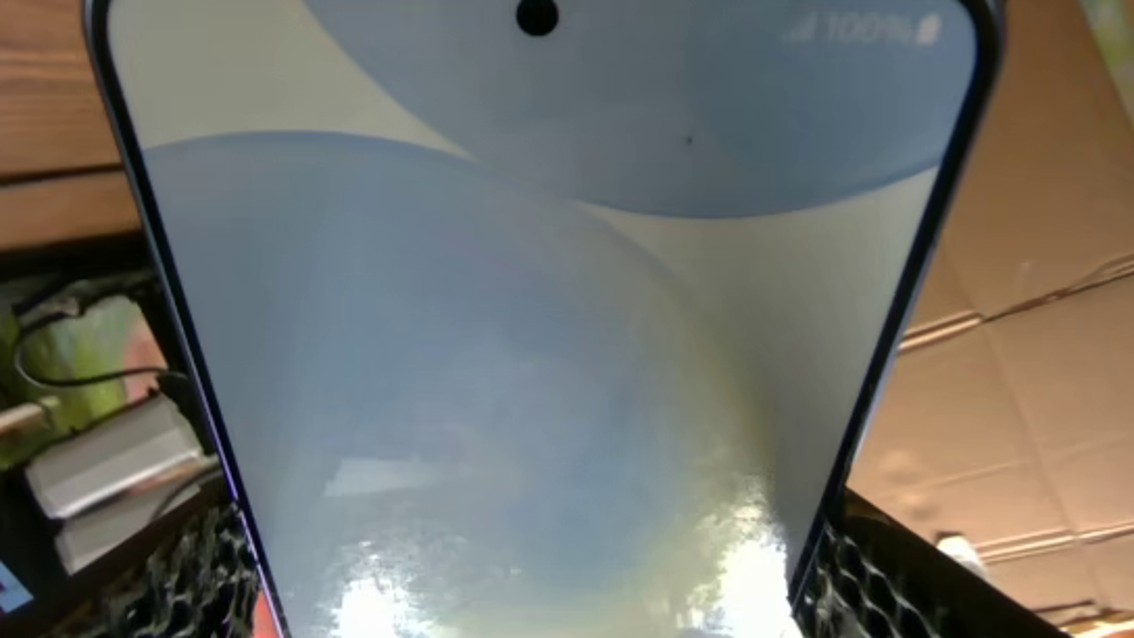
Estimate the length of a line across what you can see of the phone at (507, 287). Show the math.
Actual size ≈ 7.5 cm
Edges: (167, 287), (916, 287)
Apparent size = 916 − 167 = 749 px
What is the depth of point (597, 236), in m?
0.064
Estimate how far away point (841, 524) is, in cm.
8.3
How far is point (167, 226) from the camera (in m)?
0.065
